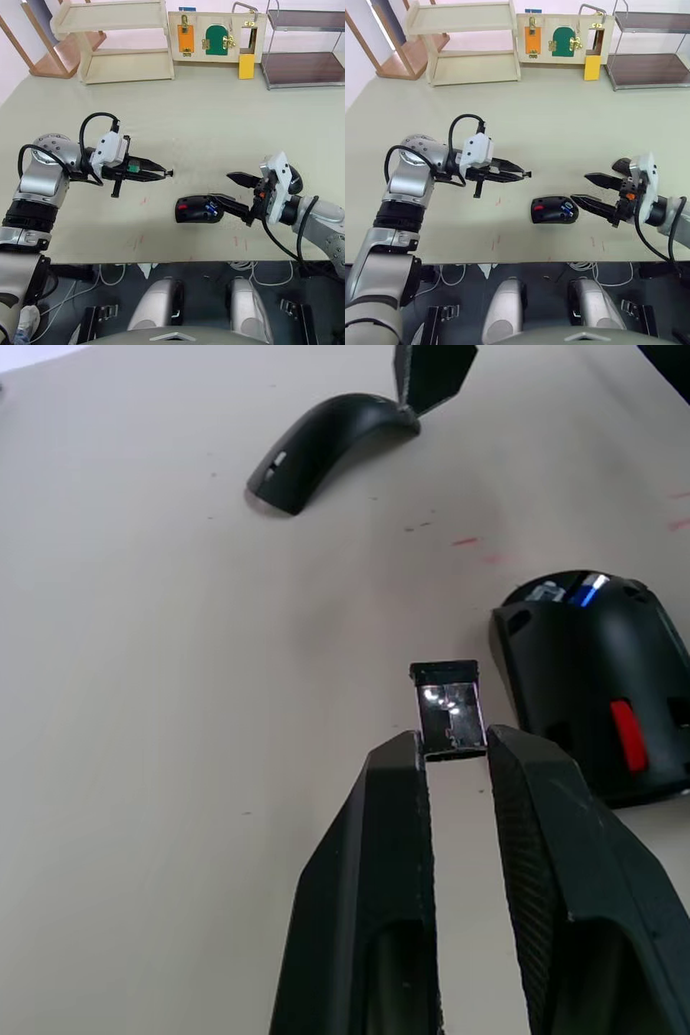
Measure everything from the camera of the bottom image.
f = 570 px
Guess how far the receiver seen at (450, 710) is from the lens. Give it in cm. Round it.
~11 cm
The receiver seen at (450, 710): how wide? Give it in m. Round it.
~0.01 m
